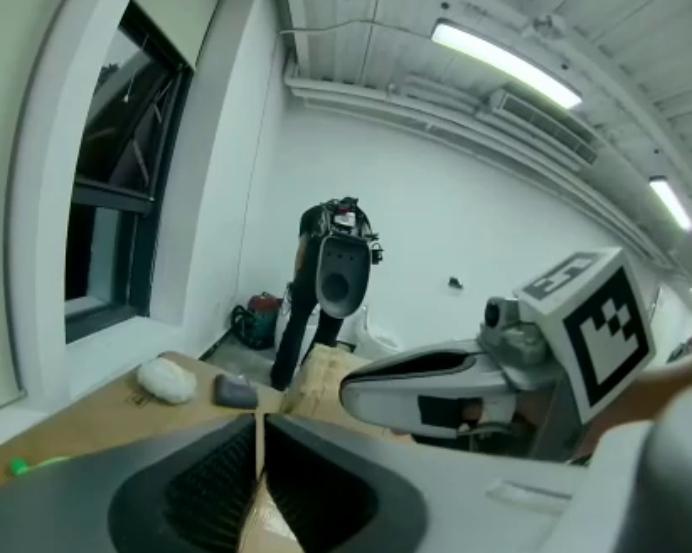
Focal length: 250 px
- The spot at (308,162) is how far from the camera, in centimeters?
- 255.8cm
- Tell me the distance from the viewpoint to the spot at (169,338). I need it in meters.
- 1.040m
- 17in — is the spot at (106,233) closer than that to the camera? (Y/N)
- N
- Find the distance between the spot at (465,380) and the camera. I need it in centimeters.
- 14.6cm
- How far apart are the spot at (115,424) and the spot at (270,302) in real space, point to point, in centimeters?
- 205.1cm
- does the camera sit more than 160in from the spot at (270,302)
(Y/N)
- N
